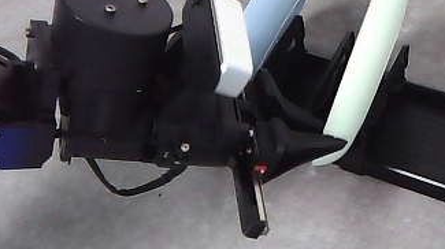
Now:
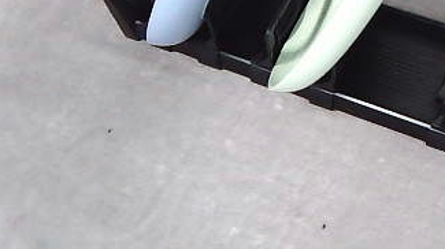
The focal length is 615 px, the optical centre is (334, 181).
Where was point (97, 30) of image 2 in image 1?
hidden
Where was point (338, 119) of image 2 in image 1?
[367, 183]
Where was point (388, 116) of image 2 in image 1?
[413, 180]
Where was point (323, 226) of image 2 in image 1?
out of view
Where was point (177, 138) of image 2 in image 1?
[220, 201]
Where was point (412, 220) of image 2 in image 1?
out of view
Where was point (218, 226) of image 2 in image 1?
out of view
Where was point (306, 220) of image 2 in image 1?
out of view
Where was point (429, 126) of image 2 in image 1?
out of view
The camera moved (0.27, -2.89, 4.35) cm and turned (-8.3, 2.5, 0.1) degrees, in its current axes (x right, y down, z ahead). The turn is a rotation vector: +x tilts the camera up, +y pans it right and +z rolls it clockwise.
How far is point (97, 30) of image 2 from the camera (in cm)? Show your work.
Match in image 1: hidden, so can't triangulate
Estimated depth: about 60.7 cm
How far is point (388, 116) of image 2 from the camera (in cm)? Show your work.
Match in image 1: (413, 180)
Lens distortion: small
With the camera's turn undone = (413, 180) rotated by (8.3, -2.5, -0.1) degrees = (386, 90)
Disparity in y = 90 - 116 = -26 px
Pixels from centre = 90 - 181 = -91 px
Depth = (focal length * move down - pixels from centre * move ahead) / disparity = (615 * (-2.89) - (-91) * 4.35) / (-26) = (-1777.35 - (-395.85)) / (-26) = -1381.5 / (-26) = 53.1 cm
